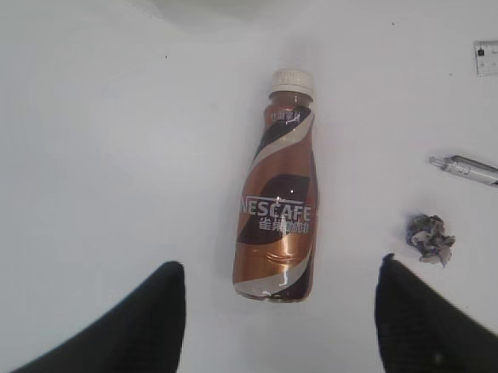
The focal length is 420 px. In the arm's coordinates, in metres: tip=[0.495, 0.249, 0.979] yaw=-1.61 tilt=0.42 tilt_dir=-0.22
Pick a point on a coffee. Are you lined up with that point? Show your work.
Coffee: at (279, 203)
Spot straight below the gripper: (257, 238)
Error right in the picture ≈ 0.014 m
Error up in the picture ≈ 0.024 m
Picture right, in the arm's axes = (cos(yaw), sin(yaw)) = (cos(-1.61), sin(-1.61)) = (-0.039, -0.999)
Picture up, in the arm's axes = (-sin(yaw), cos(yaw)) = (0.999, -0.039)
Move = error right × picture right + error up × picture up = 0.014 × (-0.039, -0.999) + 0.024 × (0.999, -0.039) = (0.023, -0.015) m
Target = tip + move = (0.495, 0.249) + (0.023, -0.015) = (0.518, 0.234) m
Distance to move = √(0.023² + (-0.015)²) = 0.027 m
Lined up (within 0.02 m)? 0.027 ≥ 0.02, so no
